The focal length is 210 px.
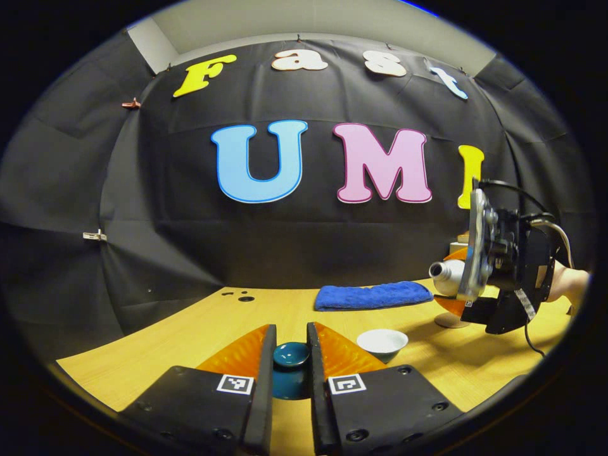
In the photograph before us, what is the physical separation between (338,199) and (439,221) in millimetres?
427

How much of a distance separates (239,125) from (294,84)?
0.989ft

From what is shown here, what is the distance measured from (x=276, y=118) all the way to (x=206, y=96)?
342mm

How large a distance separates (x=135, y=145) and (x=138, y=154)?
0.161 ft

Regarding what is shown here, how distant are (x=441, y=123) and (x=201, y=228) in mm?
1114

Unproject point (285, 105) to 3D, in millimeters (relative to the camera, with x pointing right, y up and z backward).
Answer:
(-61, 511, -625)

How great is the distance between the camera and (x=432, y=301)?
0.49 metres

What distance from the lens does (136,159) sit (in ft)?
1.79

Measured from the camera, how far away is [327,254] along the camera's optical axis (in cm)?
70.8

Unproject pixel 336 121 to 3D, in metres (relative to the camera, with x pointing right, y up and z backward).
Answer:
(0.120, 0.433, -0.636)

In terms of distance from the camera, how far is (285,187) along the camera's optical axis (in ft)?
2.14

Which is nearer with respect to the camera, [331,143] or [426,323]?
[426,323]

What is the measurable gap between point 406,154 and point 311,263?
0.58 meters

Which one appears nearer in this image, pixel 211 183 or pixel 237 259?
pixel 211 183

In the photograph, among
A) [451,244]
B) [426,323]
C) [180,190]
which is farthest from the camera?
[451,244]

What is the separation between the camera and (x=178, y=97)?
57.7 centimetres

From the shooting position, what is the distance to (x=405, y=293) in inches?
21.54

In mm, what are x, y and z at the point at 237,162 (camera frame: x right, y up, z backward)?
(-220, 249, -626)

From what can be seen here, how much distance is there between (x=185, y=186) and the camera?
627mm

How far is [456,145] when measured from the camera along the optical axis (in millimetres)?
642

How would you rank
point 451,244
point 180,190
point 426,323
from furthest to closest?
point 451,244, point 180,190, point 426,323

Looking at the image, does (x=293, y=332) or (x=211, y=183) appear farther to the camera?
(x=211, y=183)

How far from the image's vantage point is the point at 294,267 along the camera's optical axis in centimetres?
71.7
